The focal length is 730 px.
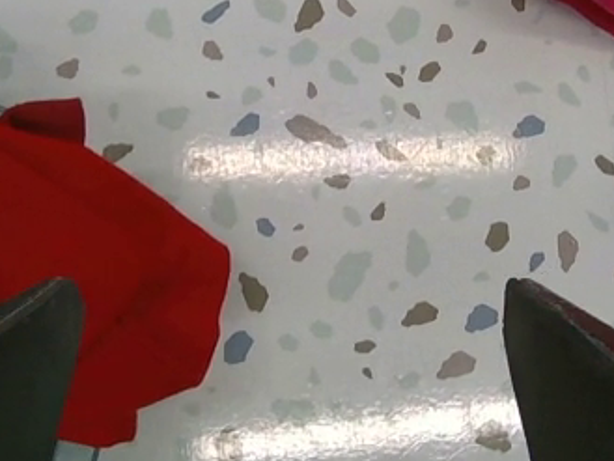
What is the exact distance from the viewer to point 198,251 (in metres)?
0.285

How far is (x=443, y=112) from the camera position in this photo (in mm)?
367

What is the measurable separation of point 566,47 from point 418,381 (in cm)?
19.4

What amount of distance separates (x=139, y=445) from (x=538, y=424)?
0.783 ft

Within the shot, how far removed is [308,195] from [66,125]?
134 mm

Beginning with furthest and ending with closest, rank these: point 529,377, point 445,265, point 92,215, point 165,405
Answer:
point 445,265 → point 165,405 → point 92,215 → point 529,377

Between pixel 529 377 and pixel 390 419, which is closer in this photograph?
pixel 529 377

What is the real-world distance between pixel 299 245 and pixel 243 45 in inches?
3.96

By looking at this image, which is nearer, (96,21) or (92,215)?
(92,215)

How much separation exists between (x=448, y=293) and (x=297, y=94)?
123mm

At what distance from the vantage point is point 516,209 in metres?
0.371

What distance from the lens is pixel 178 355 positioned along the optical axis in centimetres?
25.8

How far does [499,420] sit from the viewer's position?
0.361 metres

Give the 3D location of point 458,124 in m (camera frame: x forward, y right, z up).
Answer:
(0.368, 0.078, 0.055)

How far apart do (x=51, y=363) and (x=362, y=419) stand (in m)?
0.235

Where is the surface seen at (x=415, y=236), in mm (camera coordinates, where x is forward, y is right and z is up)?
(359, 53, -2)

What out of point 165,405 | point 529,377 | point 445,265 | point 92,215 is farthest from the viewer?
point 445,265

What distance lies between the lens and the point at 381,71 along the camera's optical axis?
0.362 metres

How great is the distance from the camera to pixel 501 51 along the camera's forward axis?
376 mm

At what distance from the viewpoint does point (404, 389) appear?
0.353 meters

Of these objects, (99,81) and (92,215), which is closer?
(92,215)

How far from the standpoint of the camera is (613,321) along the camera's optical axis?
1.236 ft

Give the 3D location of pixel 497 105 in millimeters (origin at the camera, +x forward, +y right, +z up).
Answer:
(373, 99, 65)
